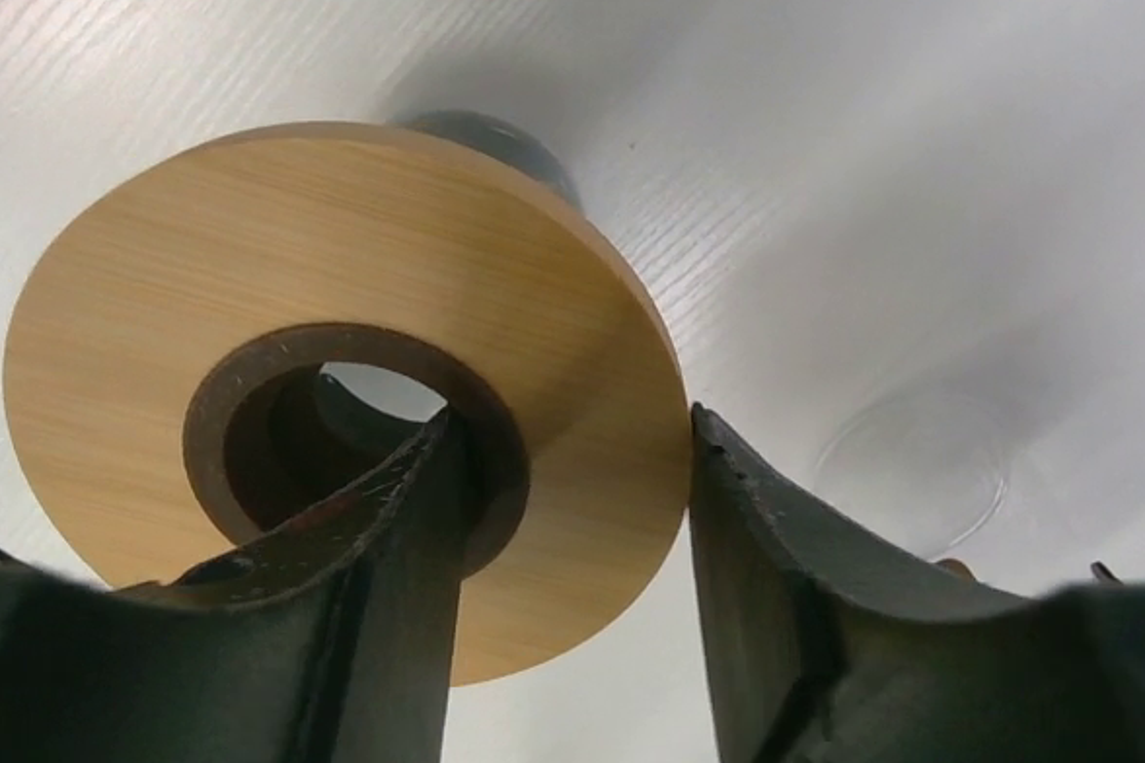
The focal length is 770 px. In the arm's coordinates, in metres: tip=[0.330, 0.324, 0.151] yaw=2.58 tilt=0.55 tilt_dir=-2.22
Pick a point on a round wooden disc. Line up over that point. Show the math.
Round wooden disc: at (263, 230)
Where the gripper would land: (584, 423)
Offset right in the image: about -0.050 m
Offset up in the image: about 0.043 m
Image right, in the arm's axes = (cos(yaw), sin(yaw)) = (cos(2.58), sin(2.58)) = (-0.846, 0.533)
Image up, in the arm's axes = (-sin(yaw), cos(yaw)) = (-0.533, -0.846)
Move = offset right * image right + offset up * image up = -0.050 * (-0.846, 0.533) + 0.043 * (-0.533, -0.846) = (0.019, -0.063) m
New position = tip + move = (0.330, 0.324) + (0.019, -0.063) = (0.349, 0.261) m
Length of the move = sqrt(0.019^2 + (-0.063)^2) = 0.066 m
Lined up already (within 0.02 m)? 0.066 >= 0.02, so no
